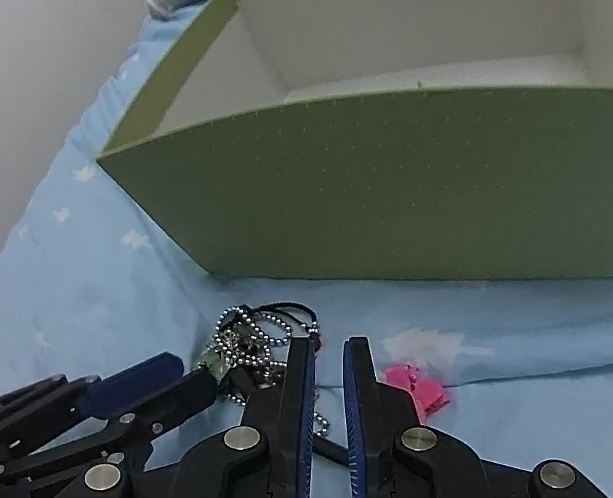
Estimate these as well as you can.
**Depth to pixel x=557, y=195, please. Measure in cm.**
13.7

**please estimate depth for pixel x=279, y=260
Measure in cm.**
22.9

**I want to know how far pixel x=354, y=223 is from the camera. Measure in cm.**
18.6

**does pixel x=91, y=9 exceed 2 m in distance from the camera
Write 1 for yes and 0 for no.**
0

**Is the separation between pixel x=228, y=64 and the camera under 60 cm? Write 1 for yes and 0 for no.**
1

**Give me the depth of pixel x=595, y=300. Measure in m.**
0.167

